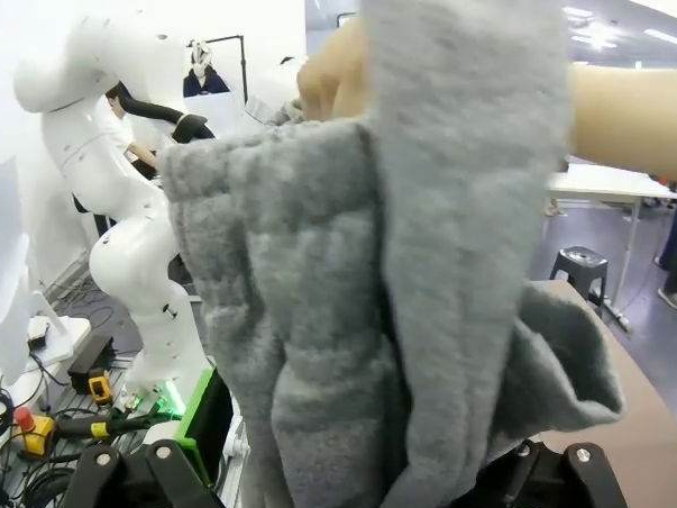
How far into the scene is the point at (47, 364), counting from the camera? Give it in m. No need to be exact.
0.75m

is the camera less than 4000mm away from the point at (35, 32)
yes

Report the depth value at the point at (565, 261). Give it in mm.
2033mm

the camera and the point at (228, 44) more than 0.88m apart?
yes

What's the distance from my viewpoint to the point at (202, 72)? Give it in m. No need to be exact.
2.29m

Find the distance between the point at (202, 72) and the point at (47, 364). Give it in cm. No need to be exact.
208cm

